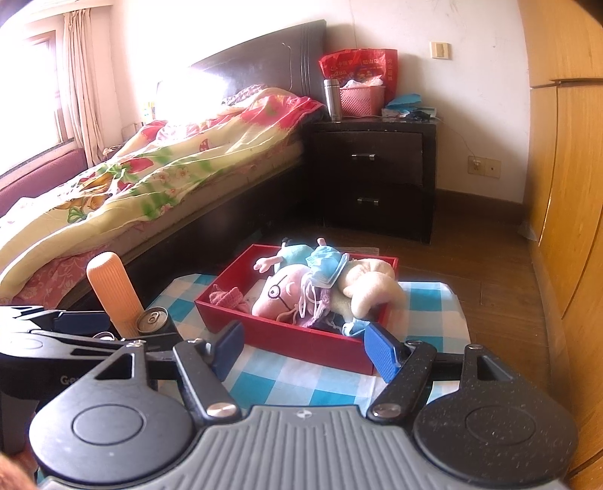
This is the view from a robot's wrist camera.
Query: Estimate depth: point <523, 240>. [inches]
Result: 39.0 inches or so.
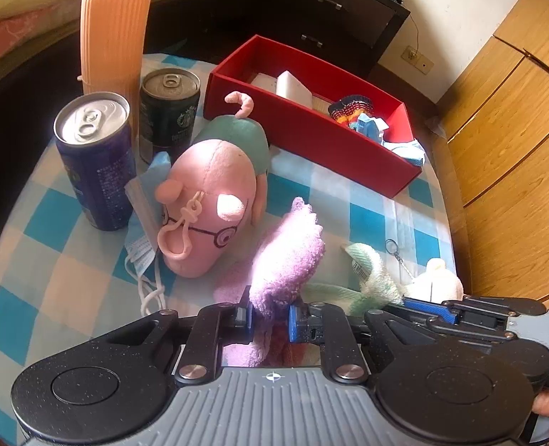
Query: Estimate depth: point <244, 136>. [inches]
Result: 8.7 inches or so.
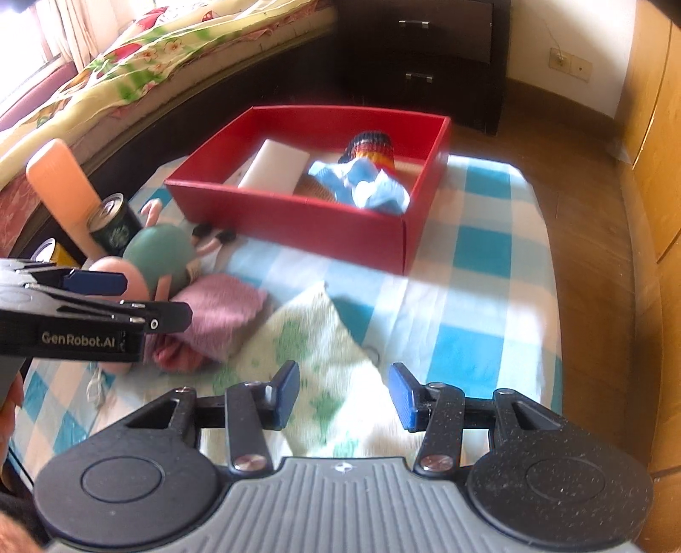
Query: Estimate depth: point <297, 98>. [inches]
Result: 32.5 inches or so.
